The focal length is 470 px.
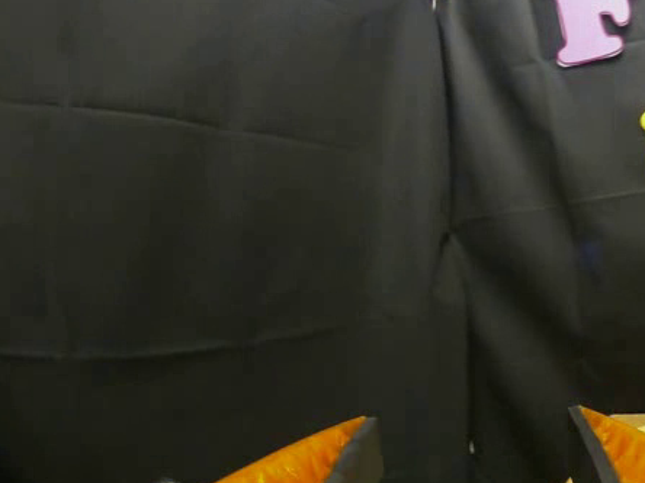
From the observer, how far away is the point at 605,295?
0.836m

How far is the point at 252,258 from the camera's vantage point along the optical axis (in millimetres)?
868

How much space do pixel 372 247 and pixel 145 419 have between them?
63.5cm

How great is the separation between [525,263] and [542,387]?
34.6 cm

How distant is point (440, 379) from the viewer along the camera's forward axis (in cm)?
103.5

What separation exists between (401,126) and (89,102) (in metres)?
0.776

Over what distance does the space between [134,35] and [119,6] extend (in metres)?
0.083

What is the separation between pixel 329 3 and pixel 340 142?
45.3 centimetres

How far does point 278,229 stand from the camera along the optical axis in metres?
0.912

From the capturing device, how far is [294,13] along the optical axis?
3.306ft

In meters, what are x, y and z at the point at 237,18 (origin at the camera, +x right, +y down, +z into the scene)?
(-0.226, -0.544, 0.914)

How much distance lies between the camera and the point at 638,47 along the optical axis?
0.781 metres

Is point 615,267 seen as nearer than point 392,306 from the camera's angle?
Yes

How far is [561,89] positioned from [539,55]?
136mm

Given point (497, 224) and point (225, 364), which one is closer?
point (225, 364)

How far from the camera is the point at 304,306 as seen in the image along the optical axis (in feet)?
2.984

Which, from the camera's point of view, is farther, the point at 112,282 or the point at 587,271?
the point at 587,271

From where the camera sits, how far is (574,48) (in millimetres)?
910

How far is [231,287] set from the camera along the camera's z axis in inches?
32.85

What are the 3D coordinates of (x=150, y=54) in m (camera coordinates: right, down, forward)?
(-0.361, -0.382, 0.786)

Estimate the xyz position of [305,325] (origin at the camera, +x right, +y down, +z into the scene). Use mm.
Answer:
(-39, 187, 903)
